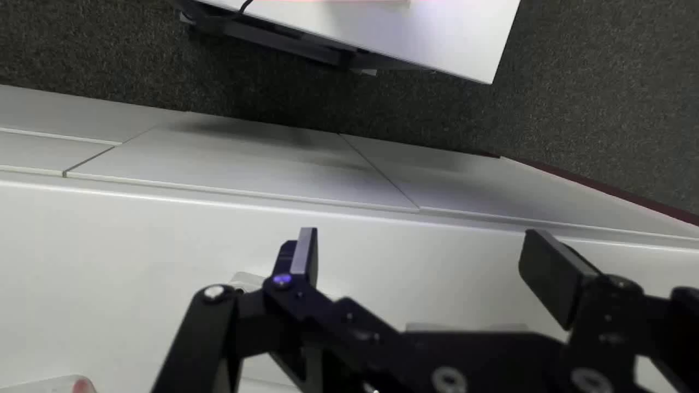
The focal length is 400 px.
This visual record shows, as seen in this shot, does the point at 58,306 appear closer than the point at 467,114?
Yes

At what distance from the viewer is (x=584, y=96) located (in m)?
1.468

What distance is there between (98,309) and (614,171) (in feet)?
5.898

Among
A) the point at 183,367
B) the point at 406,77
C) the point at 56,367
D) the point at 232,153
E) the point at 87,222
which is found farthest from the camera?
the point at 406,77

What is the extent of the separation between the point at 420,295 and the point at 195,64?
98.1 cm

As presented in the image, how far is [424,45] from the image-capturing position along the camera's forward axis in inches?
22.75

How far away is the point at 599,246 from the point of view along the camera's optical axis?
56.2 cm

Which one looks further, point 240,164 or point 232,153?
point 232,153

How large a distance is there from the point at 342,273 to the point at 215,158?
0.843 feet

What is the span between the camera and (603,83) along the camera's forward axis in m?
1.472

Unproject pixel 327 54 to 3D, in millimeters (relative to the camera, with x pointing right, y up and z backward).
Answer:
(-70, 418, -1169)

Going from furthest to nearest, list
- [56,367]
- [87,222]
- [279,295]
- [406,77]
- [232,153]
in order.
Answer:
[406,77] → [232,153] → [56,367] → [87,222] → [279,295]

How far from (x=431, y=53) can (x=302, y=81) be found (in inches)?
28.25

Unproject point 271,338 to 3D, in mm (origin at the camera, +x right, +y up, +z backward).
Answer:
(-23, -41, -115)

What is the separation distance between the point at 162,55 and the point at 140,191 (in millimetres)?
881

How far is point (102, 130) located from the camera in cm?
62.6

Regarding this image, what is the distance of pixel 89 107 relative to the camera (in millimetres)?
802

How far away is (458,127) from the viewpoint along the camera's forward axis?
1.394 m

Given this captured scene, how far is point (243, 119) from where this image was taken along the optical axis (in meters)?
1.232

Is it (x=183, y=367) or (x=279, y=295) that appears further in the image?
(x=279, y=295)

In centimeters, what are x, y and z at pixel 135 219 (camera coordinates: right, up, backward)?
(-22.5, -2.3, -41.6)

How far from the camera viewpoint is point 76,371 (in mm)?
456

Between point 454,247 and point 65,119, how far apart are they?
2.120 feet
